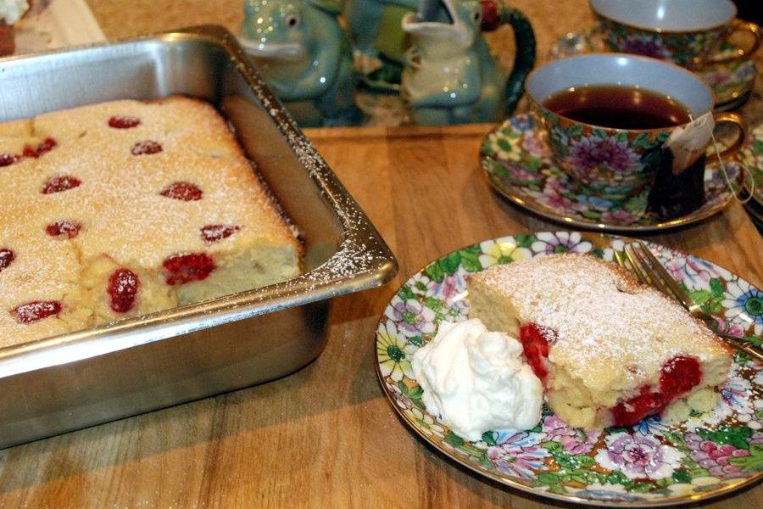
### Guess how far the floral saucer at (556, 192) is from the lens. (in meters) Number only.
0.664

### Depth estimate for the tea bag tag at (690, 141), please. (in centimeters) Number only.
60.9

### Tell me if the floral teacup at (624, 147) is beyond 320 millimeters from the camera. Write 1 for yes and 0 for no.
1

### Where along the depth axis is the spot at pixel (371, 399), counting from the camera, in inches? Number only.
21.6

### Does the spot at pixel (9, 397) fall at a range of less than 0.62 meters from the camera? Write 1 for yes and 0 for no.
1

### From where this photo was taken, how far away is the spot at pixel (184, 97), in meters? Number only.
0.710

